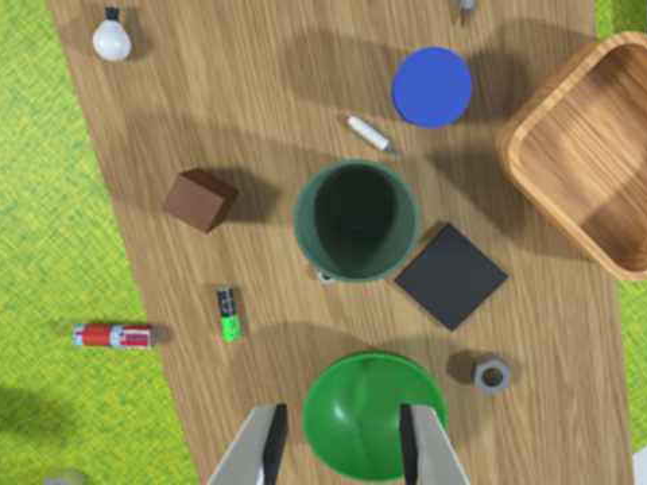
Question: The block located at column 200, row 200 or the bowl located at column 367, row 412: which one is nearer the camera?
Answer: the block

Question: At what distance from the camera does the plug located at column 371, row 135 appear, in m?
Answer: around 0.430m

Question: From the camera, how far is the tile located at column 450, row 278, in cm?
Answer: around 45.5cm

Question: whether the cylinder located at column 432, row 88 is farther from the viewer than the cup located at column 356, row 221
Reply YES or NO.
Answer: NO

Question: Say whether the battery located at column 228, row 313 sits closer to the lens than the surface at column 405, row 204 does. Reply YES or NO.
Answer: NO

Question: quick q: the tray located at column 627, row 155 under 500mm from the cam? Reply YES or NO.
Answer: YES

